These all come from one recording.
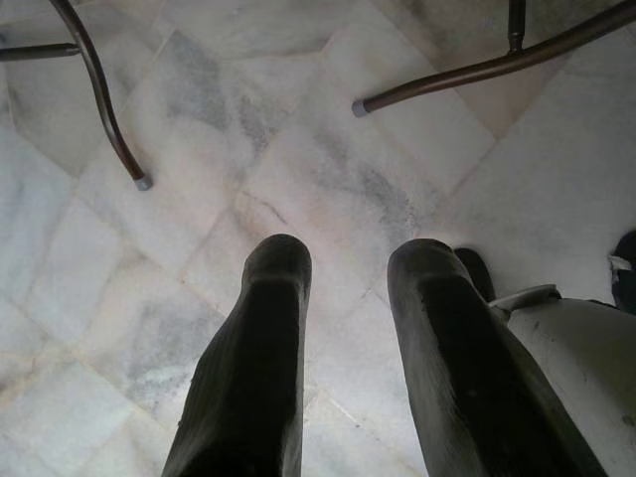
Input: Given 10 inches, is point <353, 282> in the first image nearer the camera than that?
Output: No.
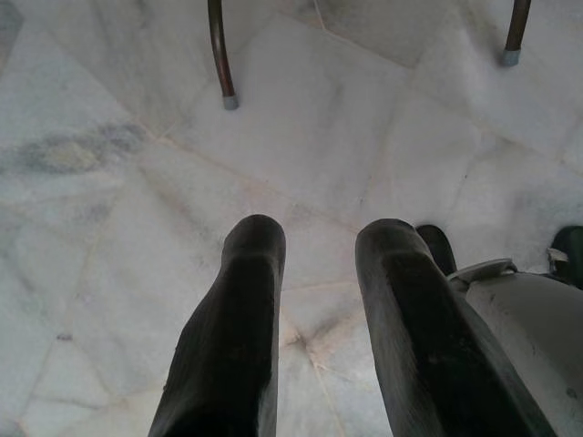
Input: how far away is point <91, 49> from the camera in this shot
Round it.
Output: 26 inches.
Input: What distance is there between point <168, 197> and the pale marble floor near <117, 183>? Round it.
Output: 4 inches.
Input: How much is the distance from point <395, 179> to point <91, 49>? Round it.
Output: 23 inches.
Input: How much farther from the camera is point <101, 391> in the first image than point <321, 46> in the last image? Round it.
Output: 5 inches.
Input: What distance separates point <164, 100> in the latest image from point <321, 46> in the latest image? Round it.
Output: 11 inches.
